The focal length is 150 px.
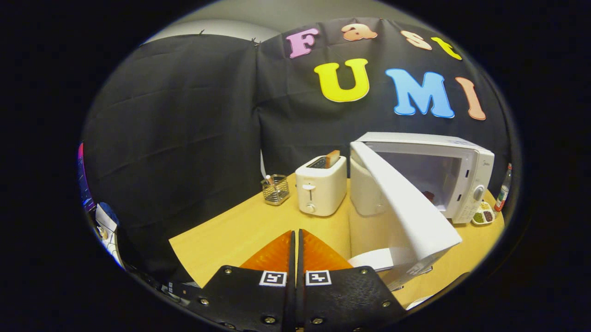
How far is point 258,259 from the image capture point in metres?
0.09

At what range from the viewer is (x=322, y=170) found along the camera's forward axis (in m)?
0.40

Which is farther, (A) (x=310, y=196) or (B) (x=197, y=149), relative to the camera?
(B) (x=197, y=149)

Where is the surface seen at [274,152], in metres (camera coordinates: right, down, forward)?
(-0.168, -0.143, 0.960)

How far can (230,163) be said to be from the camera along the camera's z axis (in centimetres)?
77.7

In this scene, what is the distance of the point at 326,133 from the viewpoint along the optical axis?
2.576 ft

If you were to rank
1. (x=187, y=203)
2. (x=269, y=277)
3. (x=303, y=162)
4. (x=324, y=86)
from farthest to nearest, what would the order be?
(x=303, y=162) > (x=324, y=86) > (x=187, y=203) > (x=269, y=277)

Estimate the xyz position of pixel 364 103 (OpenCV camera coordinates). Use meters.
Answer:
(0.323, -0.398, 0.640)

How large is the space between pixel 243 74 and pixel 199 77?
0.30m

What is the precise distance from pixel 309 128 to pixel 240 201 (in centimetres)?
64.0

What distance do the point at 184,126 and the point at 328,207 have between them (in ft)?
2.44

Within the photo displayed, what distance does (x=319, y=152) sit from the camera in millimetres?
840

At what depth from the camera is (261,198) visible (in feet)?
2.01

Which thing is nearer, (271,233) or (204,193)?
(271,233)

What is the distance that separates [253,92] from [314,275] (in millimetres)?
1021

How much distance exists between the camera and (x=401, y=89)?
0.50 meters

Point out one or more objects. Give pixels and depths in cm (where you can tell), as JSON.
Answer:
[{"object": "food", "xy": [428, 195]}, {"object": "slice", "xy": [333, 157], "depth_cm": 44.1}]

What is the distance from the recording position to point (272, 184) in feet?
1.57
